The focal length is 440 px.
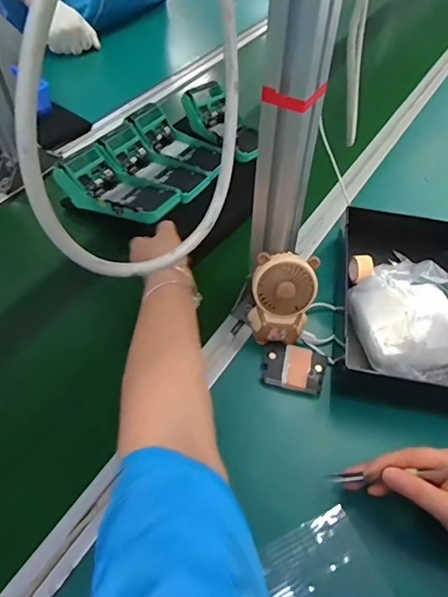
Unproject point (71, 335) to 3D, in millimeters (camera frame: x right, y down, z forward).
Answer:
(-187, 46, 533)

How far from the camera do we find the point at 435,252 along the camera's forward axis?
0.580 m

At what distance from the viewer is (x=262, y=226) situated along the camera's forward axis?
0.464 m

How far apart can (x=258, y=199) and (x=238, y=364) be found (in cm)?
18.2

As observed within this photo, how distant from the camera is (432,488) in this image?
1.205ft

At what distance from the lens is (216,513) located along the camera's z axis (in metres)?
0.263

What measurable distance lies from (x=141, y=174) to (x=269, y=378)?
39.8 centimetres

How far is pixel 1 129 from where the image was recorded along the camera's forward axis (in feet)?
2.156

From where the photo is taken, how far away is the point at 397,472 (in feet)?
1.229

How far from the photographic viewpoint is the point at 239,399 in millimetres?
474

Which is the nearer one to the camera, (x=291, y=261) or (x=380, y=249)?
(x=291, y=261)

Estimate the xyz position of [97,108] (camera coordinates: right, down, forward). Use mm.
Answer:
(-301, -452, 1041)

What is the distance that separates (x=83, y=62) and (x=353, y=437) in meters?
0.993

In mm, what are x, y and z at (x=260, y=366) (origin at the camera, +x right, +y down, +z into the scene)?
(42, 77, 494)

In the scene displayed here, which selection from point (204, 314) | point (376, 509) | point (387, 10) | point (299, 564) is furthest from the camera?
point (387, 10)

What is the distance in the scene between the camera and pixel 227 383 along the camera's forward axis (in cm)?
48.0

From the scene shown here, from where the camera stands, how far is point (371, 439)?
1.526ft

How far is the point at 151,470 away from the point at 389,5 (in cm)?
197.5

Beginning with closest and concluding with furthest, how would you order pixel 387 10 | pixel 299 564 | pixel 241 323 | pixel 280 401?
pixel 299 564
pixel 280 401
pixel 241 323
pixel 387 10

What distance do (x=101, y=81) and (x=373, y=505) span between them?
104.5 cm

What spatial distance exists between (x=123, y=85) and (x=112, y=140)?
0.501 metres

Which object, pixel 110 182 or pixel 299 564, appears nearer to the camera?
pixel 299 564
